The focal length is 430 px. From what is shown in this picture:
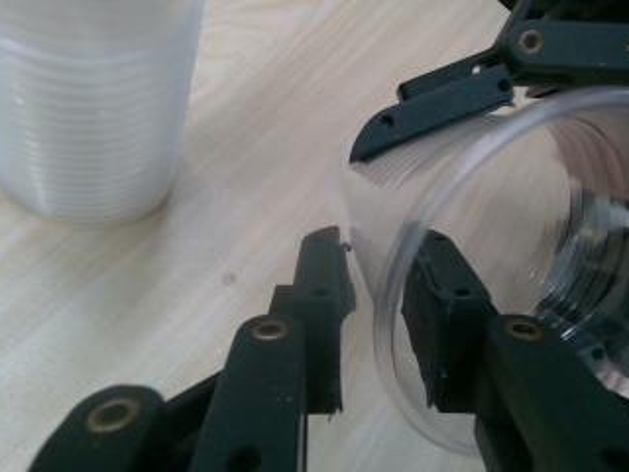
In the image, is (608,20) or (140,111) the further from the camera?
(140,111)

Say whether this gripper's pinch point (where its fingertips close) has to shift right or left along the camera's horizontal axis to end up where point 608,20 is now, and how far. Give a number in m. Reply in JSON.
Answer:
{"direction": "right", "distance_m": 0.058}

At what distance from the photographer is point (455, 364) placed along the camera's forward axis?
77mm

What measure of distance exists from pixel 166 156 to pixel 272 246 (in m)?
0.06

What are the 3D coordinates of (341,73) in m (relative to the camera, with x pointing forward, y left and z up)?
(0.276, -0.018, 0.105)

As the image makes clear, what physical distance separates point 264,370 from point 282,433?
13 millimetres

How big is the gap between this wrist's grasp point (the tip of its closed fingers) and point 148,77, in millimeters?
80

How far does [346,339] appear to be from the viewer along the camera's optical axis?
200mm

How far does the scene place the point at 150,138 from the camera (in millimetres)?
148

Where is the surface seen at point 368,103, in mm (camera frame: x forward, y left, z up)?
(275, -35, 86)

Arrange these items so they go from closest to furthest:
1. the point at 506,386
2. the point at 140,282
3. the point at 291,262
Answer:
the point at 506,386, the point at 140,282, the point at 291,262

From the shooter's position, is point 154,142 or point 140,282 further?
point 140,282

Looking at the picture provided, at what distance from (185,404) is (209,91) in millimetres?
197

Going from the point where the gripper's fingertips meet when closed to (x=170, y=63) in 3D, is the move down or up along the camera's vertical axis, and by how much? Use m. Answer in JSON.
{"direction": "up", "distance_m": 0.057}

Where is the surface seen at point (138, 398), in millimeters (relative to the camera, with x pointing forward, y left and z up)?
(60, 24, -23)

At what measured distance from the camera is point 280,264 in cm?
20.4

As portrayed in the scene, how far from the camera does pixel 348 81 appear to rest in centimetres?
27.6

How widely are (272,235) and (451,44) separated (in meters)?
0.24

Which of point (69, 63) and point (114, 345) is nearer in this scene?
point (69, 63)

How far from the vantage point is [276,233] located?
210 millimetres

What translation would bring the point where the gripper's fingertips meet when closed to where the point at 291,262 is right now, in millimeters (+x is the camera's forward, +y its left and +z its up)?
(93, 25, -5)

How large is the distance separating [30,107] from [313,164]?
0.14m

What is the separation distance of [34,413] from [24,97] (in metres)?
0.10

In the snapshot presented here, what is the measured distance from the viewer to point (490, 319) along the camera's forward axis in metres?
0.07

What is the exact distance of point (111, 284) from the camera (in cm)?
17.3

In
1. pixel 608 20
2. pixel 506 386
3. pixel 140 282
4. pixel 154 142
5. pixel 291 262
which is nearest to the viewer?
pixel 506 386

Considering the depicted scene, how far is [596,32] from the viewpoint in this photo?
86 millimetres
